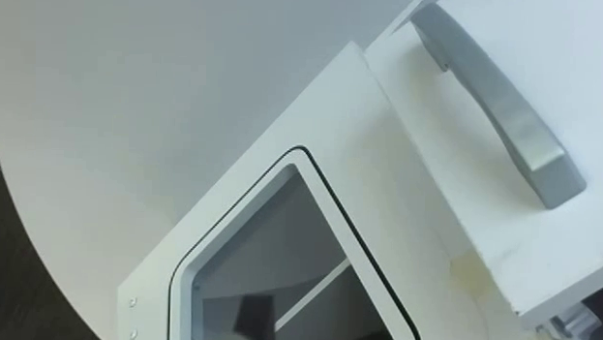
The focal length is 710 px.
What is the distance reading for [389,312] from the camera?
301 mm

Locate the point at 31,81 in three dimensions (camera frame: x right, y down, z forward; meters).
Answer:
(-0.175, -0.057, 0.477)

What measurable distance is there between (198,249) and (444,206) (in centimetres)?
21.0

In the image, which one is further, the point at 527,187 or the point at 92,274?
the point at 92,274

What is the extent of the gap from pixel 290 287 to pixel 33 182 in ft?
0.769

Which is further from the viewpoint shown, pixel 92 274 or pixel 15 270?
pixel 15 270

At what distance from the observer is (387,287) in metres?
0.311

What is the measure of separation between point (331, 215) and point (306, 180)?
0.149 feet

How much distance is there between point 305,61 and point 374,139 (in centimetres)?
13.5

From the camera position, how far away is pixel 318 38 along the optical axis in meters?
0.490

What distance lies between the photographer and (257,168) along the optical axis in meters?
0.465

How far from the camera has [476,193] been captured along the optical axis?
0.236 m

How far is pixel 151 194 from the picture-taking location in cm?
54.2

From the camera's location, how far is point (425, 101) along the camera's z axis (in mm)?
287

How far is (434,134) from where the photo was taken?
27.1 centimetres

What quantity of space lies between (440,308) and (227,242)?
0.213m

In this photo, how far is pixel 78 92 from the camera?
48.7cm

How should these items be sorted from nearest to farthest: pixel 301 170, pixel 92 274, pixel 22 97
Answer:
pixel 301 170 → pixel 22 97 → pixel 92 274

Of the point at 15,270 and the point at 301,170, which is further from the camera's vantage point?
the point at 15,270

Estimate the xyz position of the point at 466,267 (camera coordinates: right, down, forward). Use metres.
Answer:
(0.066, 0.039, 0.281)

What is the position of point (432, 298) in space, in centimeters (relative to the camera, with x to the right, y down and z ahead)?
(5.4, 5.3, 28.6)

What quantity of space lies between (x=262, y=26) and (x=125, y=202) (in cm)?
17.2

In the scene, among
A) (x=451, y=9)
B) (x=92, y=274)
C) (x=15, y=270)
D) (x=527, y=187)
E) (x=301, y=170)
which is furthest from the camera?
(x=15, y=270)
